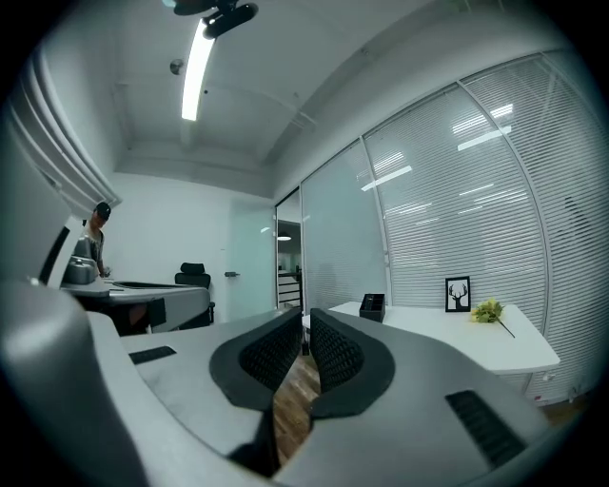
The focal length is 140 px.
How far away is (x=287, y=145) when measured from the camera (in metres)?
2.60

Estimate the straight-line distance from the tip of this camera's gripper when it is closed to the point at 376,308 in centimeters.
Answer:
92.4

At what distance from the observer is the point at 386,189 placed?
1.07 m

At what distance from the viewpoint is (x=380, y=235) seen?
1114mm

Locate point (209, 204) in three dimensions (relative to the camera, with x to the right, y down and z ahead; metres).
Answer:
(-1.688, -0.642, 2.201)

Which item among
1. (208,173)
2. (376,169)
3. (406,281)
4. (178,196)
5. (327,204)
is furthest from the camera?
(208,173)

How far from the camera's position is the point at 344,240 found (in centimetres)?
140.9

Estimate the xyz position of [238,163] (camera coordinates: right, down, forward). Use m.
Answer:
(-1.418, -1.621, 2.625)

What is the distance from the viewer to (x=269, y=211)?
111.48 inches

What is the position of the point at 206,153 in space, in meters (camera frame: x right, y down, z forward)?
(-1.976, -1.735, 2.265)

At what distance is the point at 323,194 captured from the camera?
1.71m

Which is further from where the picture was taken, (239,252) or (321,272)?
(239,252)

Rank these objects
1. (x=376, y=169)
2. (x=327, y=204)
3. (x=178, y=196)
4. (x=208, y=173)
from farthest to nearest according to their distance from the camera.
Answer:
(x=208, y=173) > (x=178, y=196) > (x=327, y=204) > (x=376, y=169)

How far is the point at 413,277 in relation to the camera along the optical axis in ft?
2.85

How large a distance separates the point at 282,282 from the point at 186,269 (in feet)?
5.54

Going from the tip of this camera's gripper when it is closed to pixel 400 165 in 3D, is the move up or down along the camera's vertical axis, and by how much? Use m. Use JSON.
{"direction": "up", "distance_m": 0.671}

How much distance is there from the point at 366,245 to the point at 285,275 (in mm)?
1887

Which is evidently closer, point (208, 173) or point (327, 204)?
point (327, 204)

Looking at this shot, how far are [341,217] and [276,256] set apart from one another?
1.67 metres

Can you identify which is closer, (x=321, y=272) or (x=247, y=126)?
(x=321, y=272)

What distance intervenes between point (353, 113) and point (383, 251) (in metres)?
1.61

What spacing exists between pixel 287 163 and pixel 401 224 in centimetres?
232.2

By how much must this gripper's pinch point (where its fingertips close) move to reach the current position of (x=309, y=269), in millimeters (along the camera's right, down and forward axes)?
(51, 320, 1717)

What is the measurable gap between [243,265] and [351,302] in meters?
1.90

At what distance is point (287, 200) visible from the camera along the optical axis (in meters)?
2.64

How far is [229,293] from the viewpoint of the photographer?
214.8cm

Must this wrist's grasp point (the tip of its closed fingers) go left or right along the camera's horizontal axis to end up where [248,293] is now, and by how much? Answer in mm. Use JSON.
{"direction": "left", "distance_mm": 998}
